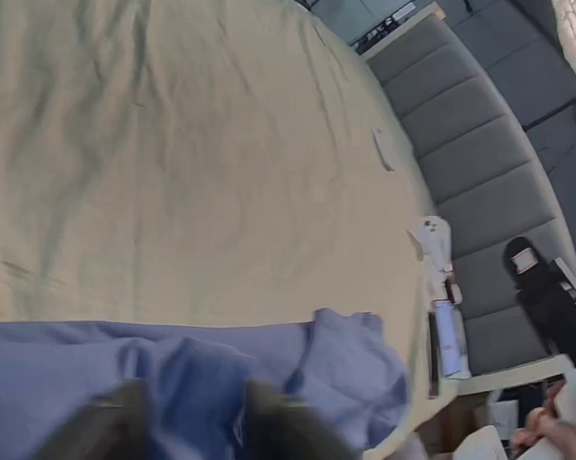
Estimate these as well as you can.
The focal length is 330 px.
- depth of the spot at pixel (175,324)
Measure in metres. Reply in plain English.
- The spot at pixel (175,324) lies at roughly 0.212 m from the camera.
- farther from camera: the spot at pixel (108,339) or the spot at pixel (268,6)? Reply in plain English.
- When the spot at pixel (108,339) and the spot at pixel (268,6) are compared by camera distance, the farther is the spot at pixel (268,6).
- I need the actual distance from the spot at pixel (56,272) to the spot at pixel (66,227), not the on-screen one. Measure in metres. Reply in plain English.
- The direct distance between the spot at pixel (56,272) and the spot at pixel (66,227) works out to 0.031 m.
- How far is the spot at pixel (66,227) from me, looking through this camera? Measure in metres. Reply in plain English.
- Along the camera's viewing axis, the spot at pixel (66,227) is 0.174 m out.
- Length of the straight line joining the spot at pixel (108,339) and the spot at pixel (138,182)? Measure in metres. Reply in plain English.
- Straight-line distance, the spot at pixel (108,339) to the spot at pixel (138,182): 0.122 m.
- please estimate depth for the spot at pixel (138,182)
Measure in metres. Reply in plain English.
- The depth at the spot at pixel (138,182) is 0.229 m.
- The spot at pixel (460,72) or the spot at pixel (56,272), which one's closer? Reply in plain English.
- Weighing the spot at pixel (56,272) against the spot at pixel (460,72) for camera distance, the nearer is the spot at pixel (56,272).
